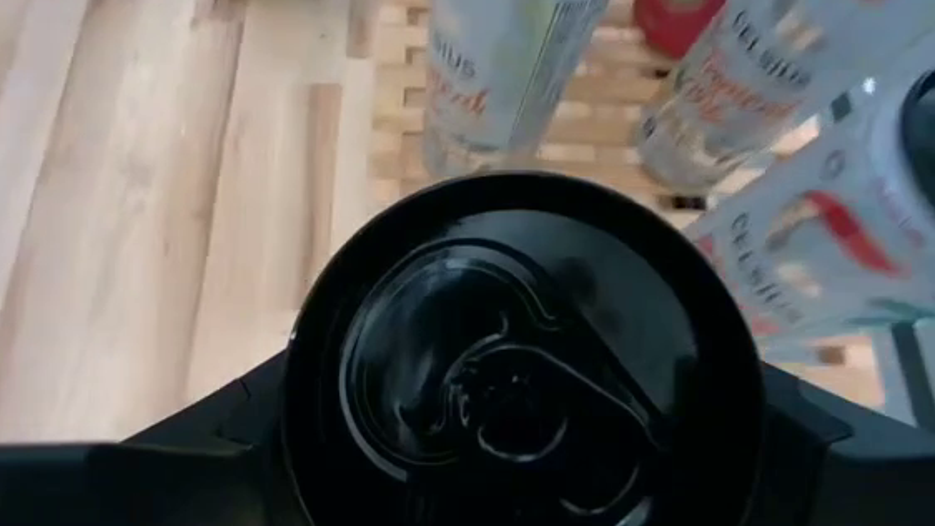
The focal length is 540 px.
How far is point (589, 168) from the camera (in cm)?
28.1
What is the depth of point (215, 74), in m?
0.47
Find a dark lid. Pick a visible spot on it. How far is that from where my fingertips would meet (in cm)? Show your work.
Where the fingertips would meet: at (505, 331), depth ≈ 10.9 cm
Dark lid: at (543, 322), depth ≈ 7.6 cm
Forward = object depth - fingertip depth = 7.6 - 10.9 = -3.3 cm
Right of the fingertips ≈ 0.2 cm
Down from the fingertips ≈ -0.7 cm
Straight-line distance = sqrt(forward^2 + right^2 + down^2) = sqrt((-3.3)^2 + 0.2^2 + (-0.7)^2) = 3.4 cm
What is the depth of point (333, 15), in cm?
49.6
